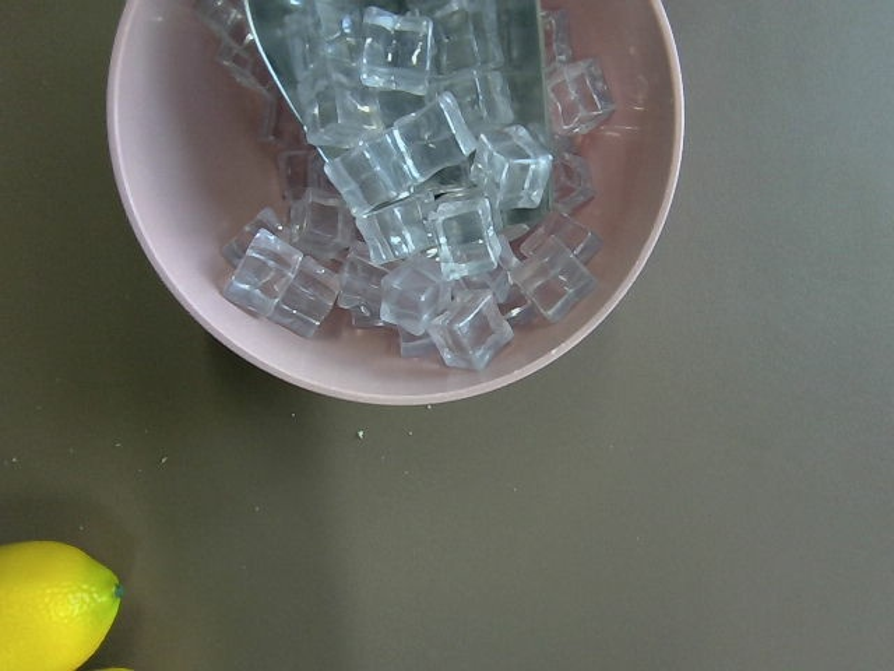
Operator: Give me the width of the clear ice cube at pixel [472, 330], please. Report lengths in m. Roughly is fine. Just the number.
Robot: 0.03
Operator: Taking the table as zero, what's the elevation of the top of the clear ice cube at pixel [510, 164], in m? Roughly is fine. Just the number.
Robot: 0.10
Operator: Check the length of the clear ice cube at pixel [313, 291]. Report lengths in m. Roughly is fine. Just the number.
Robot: 0.03
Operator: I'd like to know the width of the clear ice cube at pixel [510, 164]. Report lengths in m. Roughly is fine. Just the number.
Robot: 0.03
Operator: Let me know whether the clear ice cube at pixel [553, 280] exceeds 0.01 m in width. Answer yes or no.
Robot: yes
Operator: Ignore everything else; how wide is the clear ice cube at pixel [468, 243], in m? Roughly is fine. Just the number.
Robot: 0.02
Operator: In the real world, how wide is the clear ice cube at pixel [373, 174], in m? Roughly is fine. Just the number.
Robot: 0.03
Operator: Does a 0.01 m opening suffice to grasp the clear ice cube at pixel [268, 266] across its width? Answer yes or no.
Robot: no
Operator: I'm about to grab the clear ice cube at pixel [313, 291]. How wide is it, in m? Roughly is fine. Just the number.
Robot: 0.02
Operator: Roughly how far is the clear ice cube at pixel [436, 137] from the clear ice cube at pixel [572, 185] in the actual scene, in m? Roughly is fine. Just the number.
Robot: 0.08
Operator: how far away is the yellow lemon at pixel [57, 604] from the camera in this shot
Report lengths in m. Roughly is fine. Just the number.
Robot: 0.28
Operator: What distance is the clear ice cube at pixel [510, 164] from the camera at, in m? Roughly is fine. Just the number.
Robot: 0.23
